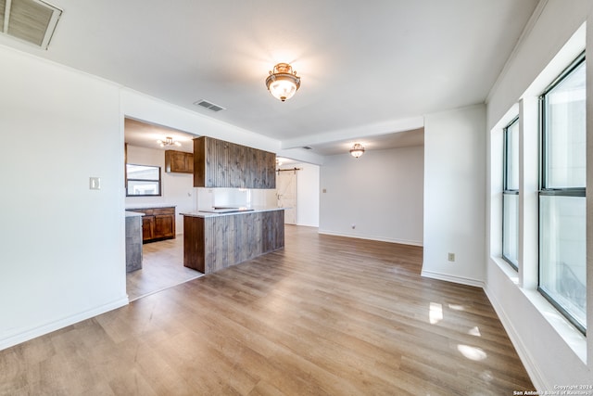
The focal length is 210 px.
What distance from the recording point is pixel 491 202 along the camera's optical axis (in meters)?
2.67

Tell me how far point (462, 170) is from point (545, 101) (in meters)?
1.58

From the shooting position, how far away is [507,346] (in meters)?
1.81

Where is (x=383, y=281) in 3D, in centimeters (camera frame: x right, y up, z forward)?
(130, -125, 319)

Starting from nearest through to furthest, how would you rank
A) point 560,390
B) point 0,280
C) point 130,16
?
1. point 560,390
2. point 130,16
3. point 0,280

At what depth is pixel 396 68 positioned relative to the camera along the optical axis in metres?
2.11

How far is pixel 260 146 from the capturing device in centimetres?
474

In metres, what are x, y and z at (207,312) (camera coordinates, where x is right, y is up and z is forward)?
(-0.98, -1.26, 2.32)

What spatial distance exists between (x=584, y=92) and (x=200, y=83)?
3117 mm

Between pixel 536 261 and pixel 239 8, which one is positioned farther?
pixel 536 261

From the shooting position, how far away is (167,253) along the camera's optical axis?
459 centimetres

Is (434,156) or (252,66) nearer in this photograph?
(252,66)

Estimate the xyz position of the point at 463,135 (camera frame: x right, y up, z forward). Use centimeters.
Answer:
(244, 90, 309)

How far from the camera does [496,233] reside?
2.63 m

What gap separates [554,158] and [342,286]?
247 centimetres

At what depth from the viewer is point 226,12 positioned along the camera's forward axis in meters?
1.46

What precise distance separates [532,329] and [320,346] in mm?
1564

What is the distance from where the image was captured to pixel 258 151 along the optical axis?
459 centimetres

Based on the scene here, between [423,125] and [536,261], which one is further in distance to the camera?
[423,125]

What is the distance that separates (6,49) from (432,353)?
4.44 meters

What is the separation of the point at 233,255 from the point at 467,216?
3.83 metres

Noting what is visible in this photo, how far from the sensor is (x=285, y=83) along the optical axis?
6.49ft

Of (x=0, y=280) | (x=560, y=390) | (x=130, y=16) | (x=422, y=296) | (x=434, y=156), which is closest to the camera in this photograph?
(x=560, y=390)
